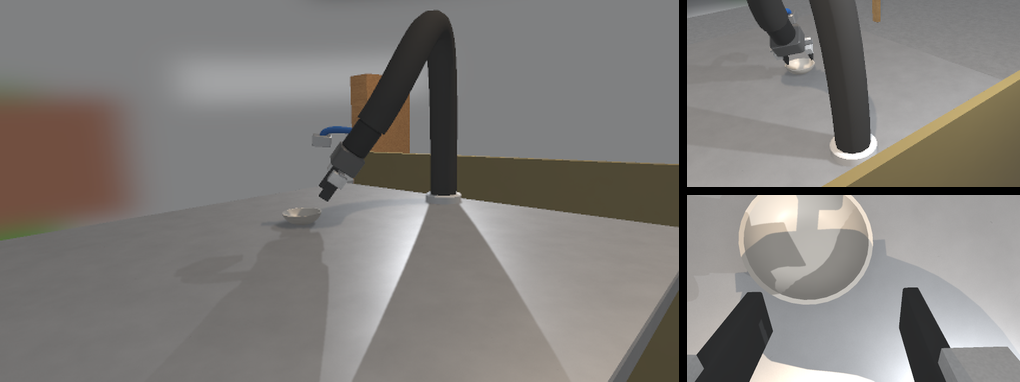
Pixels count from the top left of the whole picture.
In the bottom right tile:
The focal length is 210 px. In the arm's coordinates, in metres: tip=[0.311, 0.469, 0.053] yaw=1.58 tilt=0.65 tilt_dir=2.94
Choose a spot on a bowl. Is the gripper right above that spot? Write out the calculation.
Bowl: pixel (805, 245)
Where the gripper would land if lowered straight down: (829, 310)
Offset right in the image ~ -0.017 m
Offset up in the image ~ 0.049 m
Image right, in the arm's axes = (cos(yaw), sin(yaw)) = (cos(1.58), sin(1.58)) = (-0.009, 1.000)
Image up, in the arm's axes = (-sin(yaw), cos(yaw)) = (-1.000, -0.009)
Move = offset right * image right + offset up * image up = -0.017 * (-0.009, 1.000) + 0.049 * (-1.000, -0.009) = (-0.049, -0.017) m
Goal = tip + move = (0.311, 0.469) + (-0.049, -0.017) = (0.262, 0.452) m
Distance to move = sqrt((-0.049)**2 + (-0.017)**2) = 0.052 m
Lined up (within 0.02 m)? 0.052 >= 0.02, so no
